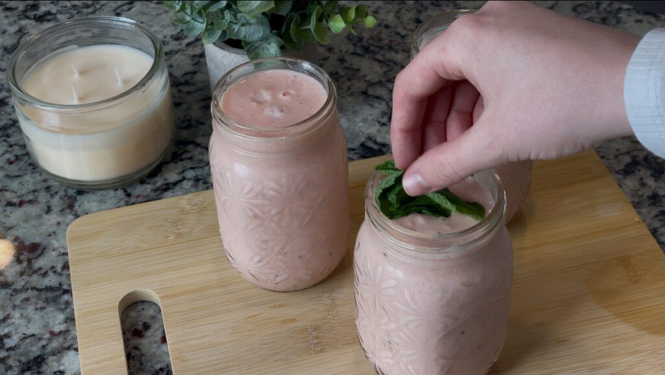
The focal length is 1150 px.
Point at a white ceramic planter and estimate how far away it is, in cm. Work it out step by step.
Location: (238, 56)
Edge pixels: (205, 61), (317, 51)
Size in pixels = √((317 - 205)² + (61 - 51)²) = 112 px
Real size ≈ 7.6 cm
Distance = focal length · real size / size in pixels = 1150 · 7.6 / 112 = 78.0 cm
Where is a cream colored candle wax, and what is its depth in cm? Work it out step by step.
Location: (104, 121)
Edge pixels: (17, 111), (171, 114)
Size in pixels = √((171 - 17)² + (114 - 111)²) = 154 px
Real size ≈ 10.1 cm
Distance = focal length · real size / size in pixels = 1150 · 10.1 / 154 = 75.4 cm
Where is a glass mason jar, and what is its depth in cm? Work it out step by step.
Location: (281, 187)
Edge pixels: (269, 59), (289, 289)
Size in pixels = √((289 - 269)² + (289 - 59)²) = 231 px
Real size ≈ 13.2 cm
Distance = focal length · real size / size in pixels = 1150 · 13.2 / 231 = 65.7 cm
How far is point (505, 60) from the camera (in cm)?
56.7
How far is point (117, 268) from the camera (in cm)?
70.9
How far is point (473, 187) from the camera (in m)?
0.633
